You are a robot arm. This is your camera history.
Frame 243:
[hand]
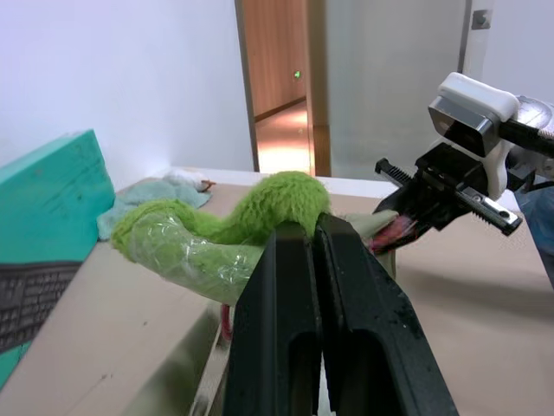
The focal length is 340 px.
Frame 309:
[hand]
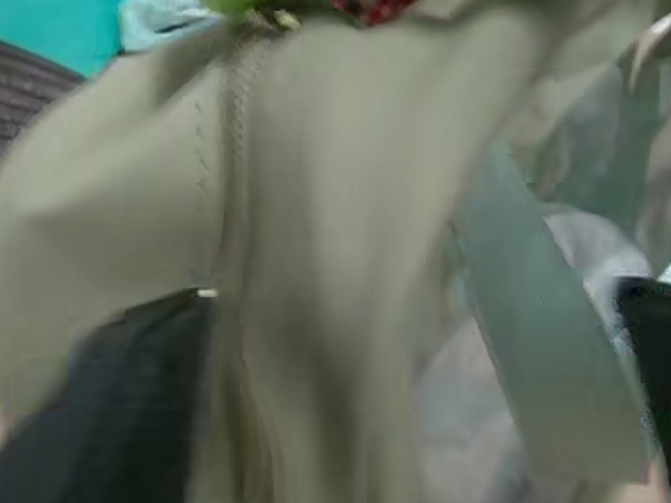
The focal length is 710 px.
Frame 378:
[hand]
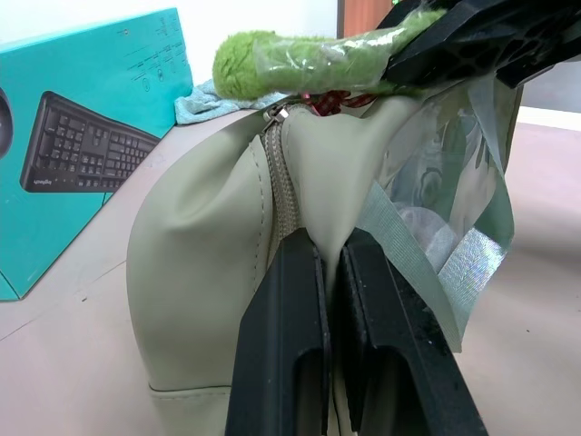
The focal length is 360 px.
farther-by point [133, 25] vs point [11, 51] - 186 millimetres
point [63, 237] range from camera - 308 millimetres
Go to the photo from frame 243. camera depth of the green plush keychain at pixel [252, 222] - 108 millimetres
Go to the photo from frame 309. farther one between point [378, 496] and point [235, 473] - point [235, 473]
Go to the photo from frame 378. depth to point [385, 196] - 110 millimetres
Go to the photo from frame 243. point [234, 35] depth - 1117 millimetres
